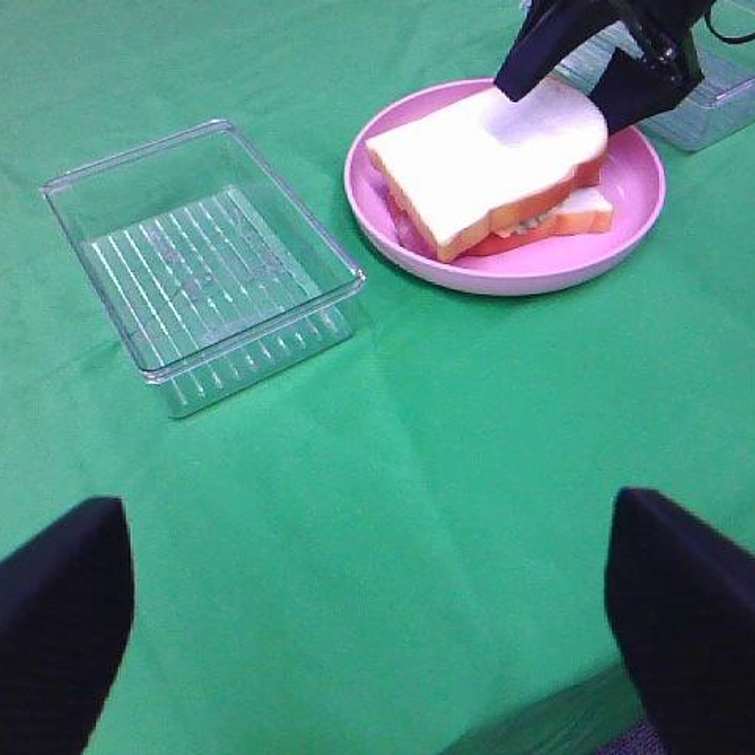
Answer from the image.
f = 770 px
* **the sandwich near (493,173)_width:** 140 mm
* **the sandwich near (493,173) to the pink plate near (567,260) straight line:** 73 mm
